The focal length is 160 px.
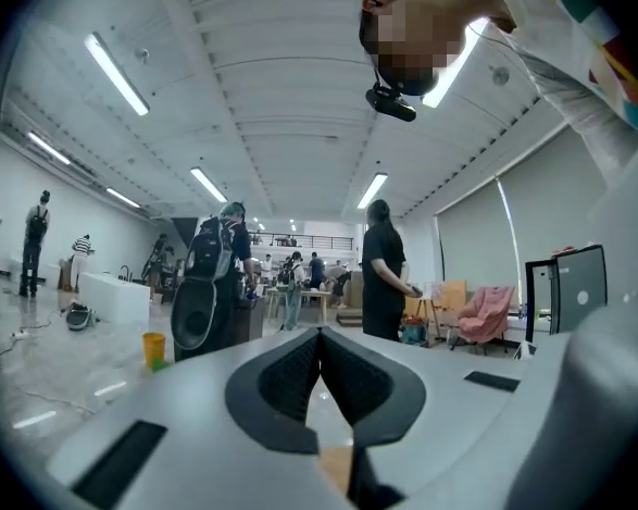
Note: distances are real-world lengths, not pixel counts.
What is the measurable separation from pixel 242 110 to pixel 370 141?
1.735 metres

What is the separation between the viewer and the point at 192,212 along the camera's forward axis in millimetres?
3967

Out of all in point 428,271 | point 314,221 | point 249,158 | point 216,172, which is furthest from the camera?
point 314,221

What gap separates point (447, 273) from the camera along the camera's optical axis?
310.8 centimetres

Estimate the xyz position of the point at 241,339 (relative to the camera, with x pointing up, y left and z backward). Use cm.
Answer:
(-71.9, 64.4, -122.8)

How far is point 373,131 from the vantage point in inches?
69.90

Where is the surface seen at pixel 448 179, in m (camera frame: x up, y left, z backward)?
(1.479, -2.600, -2.609)

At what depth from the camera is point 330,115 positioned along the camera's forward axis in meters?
1.659

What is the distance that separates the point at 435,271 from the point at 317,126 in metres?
3.675

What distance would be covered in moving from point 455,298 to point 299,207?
13.536 feet

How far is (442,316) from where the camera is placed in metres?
2.502

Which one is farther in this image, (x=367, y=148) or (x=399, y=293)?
(x=367, y=148)

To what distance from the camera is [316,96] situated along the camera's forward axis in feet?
4.576

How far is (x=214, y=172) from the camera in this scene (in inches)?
106.64

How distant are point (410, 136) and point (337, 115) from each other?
107.5 cm

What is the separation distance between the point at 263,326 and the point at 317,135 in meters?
3.485

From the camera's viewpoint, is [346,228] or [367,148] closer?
[367,148]

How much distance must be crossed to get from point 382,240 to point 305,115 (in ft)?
5.983

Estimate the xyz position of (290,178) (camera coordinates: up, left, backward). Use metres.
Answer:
(1.517, 0.563, -3.053)

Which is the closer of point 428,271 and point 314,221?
point 428,271

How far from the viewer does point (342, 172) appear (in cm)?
279.9

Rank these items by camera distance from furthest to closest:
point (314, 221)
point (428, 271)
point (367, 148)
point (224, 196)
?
point (314, 221)
point (428, 271)
point (224, 196)
point (367, 148)

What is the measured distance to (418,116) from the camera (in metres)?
1.481
